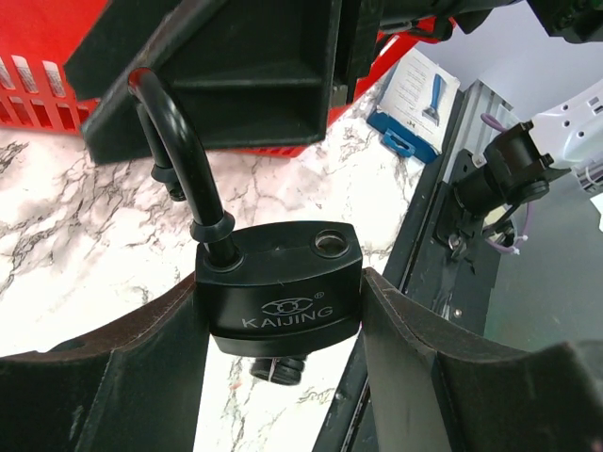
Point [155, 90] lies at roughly 9.4 centimetres from the camera.
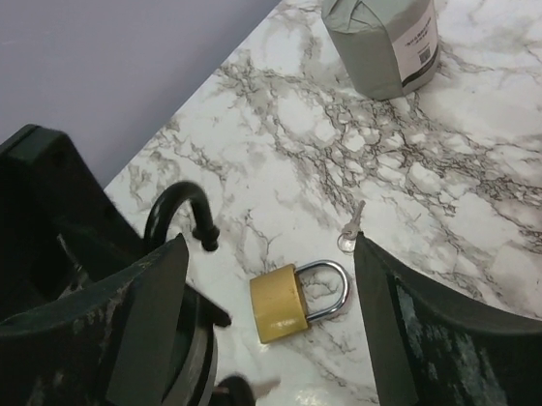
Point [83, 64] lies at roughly 52.5 centimetres from the camera.
